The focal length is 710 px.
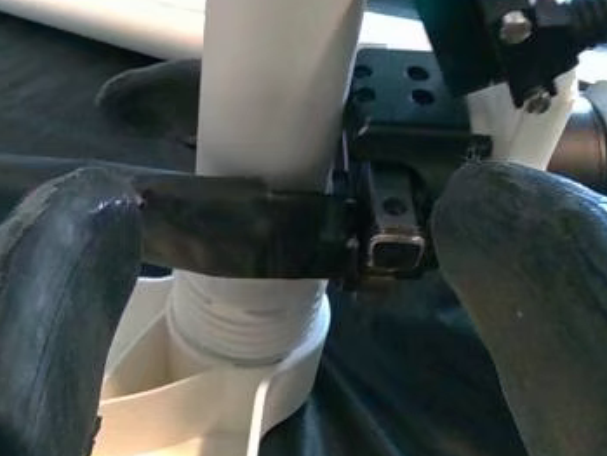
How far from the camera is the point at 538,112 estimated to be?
174 mm

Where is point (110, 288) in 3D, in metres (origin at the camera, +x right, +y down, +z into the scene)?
(-0.022, 0.007, 0.079)

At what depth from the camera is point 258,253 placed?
0.182 metres

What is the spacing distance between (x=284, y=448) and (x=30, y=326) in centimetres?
19.8

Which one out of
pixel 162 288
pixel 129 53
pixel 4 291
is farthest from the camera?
pixel 129 53

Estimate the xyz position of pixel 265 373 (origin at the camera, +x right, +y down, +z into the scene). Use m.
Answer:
(-0.013, 0.047, 0.232)

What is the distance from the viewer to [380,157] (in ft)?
0.606

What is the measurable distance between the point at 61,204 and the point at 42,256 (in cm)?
1.2

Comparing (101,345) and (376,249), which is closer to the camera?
(101,345)

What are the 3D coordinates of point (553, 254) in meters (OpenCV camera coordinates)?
(0.026, 0.003, 0.075)

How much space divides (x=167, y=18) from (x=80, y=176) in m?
0.375

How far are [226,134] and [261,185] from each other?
16mm

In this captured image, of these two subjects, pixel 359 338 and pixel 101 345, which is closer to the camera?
pixel 101 345

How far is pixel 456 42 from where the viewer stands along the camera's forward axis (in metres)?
0.168

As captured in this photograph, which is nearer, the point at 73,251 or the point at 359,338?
the point at 73,251

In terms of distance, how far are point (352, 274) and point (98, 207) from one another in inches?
4.63

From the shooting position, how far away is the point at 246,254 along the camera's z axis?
18.2cm

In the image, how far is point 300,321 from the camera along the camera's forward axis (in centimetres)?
22.7

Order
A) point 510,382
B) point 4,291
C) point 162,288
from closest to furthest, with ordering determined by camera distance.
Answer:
1. point 4,291
2. point 510,382
3. point 162,288

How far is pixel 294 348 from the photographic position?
0.776ft

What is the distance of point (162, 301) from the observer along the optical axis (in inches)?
9.38

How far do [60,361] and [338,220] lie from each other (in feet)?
0.412

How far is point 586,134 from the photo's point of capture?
203mm
